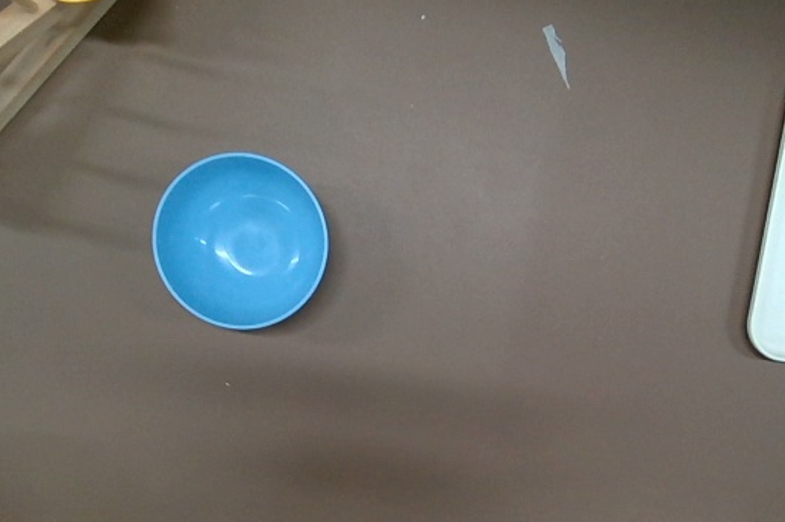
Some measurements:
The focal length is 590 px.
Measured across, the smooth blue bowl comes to 132 millimeters.
